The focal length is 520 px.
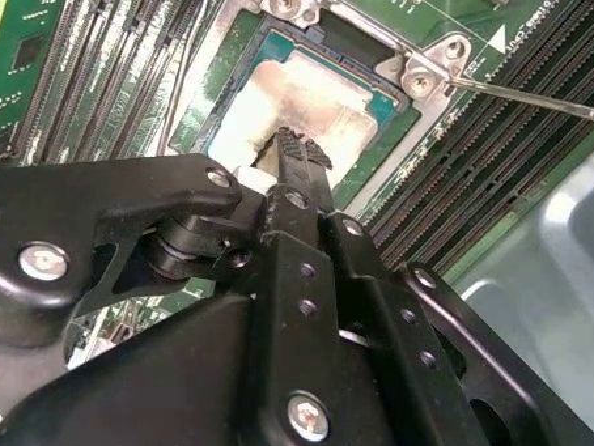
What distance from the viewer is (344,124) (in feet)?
0.524

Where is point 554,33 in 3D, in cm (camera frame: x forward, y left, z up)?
(14.9, -7.2, 5.4)

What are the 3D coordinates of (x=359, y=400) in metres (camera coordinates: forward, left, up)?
(0.081, -0.009, -0.027)

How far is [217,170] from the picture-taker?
11.5 centimetres

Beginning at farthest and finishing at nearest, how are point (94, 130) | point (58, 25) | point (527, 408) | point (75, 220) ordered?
point (94, 130) > point (58, 25) > point (527, 408) > point (75, 220)

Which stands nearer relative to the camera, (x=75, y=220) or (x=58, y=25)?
(x=75, y=220)

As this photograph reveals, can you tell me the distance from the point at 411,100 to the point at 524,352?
8.8 cm

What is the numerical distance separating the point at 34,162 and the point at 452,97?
0.137 metres

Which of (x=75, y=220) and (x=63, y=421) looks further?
(x=75, y=220)

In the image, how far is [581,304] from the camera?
0.534ft

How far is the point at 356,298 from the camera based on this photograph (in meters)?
0.104

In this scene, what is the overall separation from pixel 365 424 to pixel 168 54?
11.8 centimetres

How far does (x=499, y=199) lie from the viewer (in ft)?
0.610

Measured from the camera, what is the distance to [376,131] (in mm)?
163

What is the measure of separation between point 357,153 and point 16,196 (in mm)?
112

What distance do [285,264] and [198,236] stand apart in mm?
23

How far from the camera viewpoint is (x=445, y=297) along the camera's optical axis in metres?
0.120

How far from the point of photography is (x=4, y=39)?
0.119 metres

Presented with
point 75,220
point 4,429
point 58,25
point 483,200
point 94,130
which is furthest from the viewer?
point 483,200

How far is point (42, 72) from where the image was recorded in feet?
0.486

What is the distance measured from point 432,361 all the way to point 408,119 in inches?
3.83

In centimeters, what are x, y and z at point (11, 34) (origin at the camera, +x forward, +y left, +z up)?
(12.1, 7.1, 4.7)
